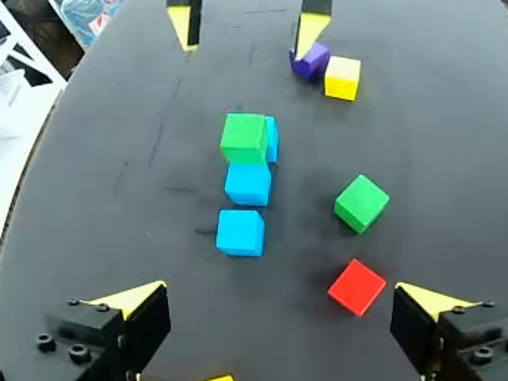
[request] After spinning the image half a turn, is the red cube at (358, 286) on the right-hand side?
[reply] no
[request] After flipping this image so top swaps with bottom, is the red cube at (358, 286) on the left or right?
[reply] right
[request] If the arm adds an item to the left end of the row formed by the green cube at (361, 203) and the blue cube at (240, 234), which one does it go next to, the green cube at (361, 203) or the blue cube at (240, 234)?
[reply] the blue cube
